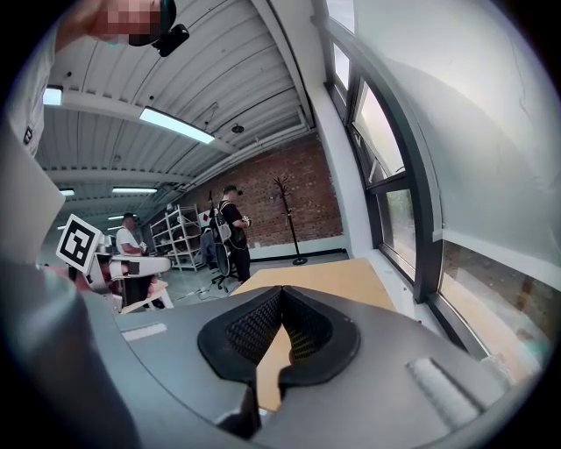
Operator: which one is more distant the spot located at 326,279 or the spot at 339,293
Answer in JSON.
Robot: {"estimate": "spot located at 326,279"}
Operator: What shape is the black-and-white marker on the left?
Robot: The marker is square.
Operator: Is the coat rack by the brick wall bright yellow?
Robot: No, the coat rack is black.
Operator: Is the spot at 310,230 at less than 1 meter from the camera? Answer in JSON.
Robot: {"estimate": false}
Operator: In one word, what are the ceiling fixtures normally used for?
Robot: Lighting
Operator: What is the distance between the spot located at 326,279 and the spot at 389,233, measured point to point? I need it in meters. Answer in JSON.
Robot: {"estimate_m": 1.27}
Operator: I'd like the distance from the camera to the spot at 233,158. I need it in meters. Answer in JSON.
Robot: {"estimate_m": 2.66}
